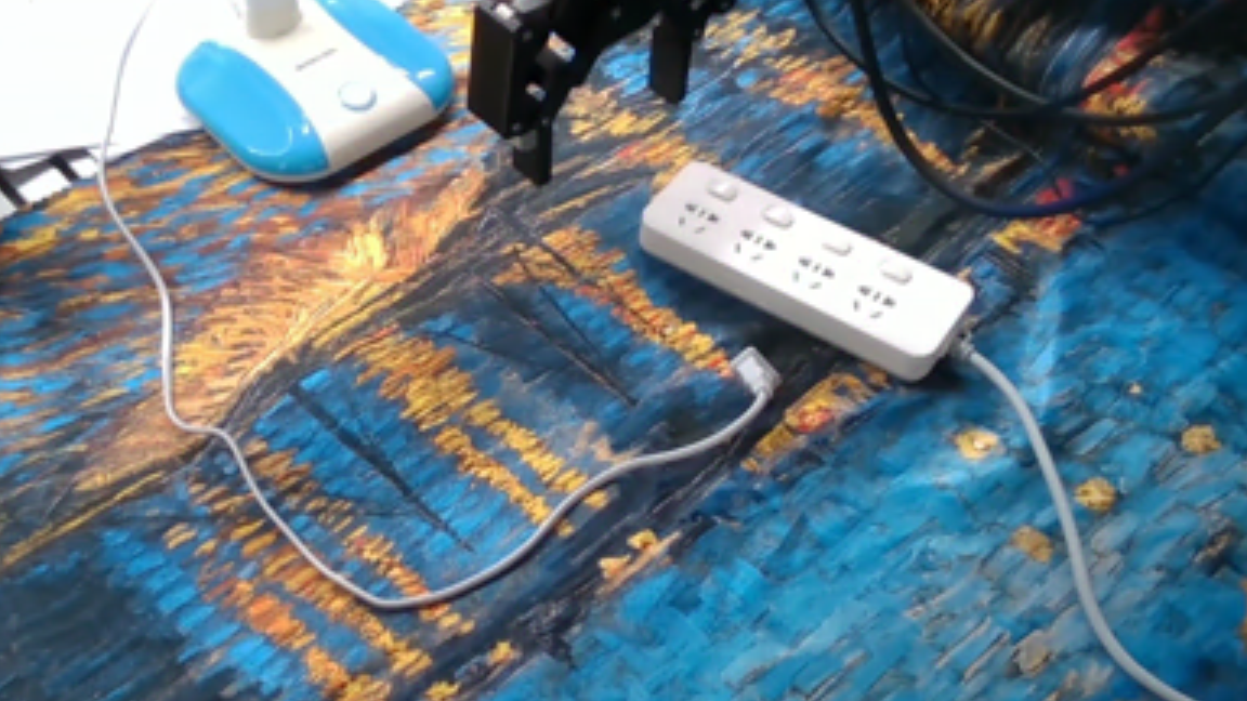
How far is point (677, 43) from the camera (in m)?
0.732
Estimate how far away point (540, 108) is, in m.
0.680
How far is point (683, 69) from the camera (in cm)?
74.1
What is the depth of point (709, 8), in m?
0.729
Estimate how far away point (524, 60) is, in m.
0.650
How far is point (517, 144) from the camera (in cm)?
70.3
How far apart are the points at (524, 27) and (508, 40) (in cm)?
0.9
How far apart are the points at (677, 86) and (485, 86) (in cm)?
12.0
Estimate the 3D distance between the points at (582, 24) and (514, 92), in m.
0.044
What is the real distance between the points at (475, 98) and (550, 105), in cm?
3.4
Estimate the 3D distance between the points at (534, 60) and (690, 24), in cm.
8.7
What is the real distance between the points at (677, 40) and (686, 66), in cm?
1.5
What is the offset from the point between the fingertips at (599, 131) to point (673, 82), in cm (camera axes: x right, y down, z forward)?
3.7, -2.5, 0.6
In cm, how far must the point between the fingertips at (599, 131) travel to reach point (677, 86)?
4.6
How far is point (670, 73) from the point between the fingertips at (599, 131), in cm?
4.7
